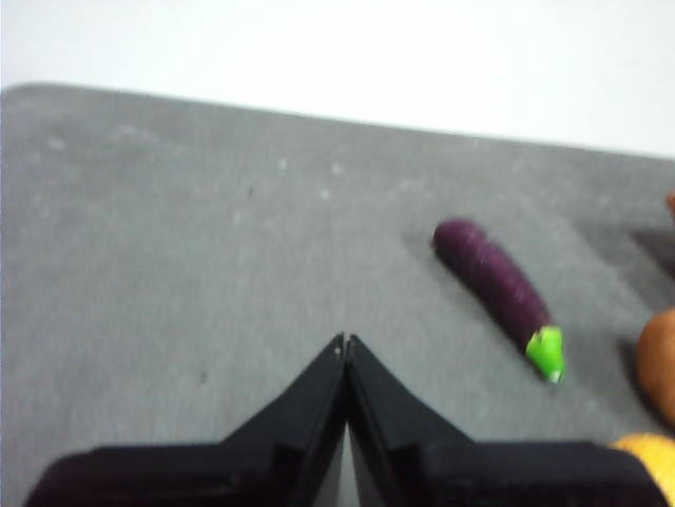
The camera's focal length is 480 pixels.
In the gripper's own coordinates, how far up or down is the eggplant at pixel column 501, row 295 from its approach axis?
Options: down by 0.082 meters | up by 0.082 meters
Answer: down by 0.082 meters
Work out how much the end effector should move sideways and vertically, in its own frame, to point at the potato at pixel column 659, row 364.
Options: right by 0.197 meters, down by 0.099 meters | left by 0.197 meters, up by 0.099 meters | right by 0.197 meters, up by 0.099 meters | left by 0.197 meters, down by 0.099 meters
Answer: right by 0.197 meters, down by 0.099 meters
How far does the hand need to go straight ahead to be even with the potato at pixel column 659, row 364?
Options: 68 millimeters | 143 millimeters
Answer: 143 millimeters
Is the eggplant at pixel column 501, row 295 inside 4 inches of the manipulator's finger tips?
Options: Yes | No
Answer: No
